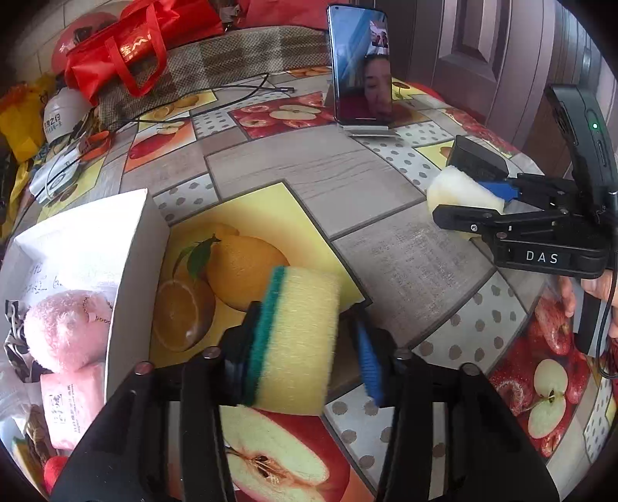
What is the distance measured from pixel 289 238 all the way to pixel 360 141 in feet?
0.509

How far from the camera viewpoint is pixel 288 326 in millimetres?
91

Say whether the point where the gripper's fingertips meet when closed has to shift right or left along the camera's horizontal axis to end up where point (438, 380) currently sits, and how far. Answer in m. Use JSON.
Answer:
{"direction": "right", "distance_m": 0.047}

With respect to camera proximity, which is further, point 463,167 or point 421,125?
point 421,125

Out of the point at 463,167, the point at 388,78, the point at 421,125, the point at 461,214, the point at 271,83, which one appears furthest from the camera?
the point at 271,83

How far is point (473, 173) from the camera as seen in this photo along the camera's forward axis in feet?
0.597

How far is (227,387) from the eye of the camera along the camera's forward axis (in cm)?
6.6

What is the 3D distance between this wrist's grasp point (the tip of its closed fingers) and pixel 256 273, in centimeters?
3.8

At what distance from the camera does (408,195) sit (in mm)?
183

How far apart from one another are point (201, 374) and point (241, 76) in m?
0.638

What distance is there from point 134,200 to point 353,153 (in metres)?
0.196

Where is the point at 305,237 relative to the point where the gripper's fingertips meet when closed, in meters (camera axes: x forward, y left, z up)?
(0.025, 0.000, 0.044)

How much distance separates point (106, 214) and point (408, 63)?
2.939ft

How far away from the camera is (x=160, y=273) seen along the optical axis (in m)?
0.139

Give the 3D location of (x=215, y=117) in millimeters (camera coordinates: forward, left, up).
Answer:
(283, 128, 192)

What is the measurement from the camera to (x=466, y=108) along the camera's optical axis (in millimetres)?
484

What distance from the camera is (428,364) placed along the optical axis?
0.224 ft

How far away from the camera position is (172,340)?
4.49 inches

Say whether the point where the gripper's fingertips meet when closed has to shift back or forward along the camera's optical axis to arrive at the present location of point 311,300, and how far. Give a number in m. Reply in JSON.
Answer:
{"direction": "back", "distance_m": 0.030}

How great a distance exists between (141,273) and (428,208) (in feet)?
0.686

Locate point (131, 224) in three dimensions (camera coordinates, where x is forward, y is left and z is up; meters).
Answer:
(0.137, 0.125, 0.020)

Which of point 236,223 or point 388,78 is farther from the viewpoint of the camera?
point 388,78

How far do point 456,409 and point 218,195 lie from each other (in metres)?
0.200

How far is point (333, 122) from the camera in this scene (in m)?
0.262

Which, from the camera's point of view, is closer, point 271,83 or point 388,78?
point 388,78

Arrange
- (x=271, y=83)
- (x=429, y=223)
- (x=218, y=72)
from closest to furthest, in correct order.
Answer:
(x=429, y=223) → (x=271, y=83) → (x=218, y=72)

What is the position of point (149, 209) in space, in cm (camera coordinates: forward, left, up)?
(12.8, 10.0, 2.7)
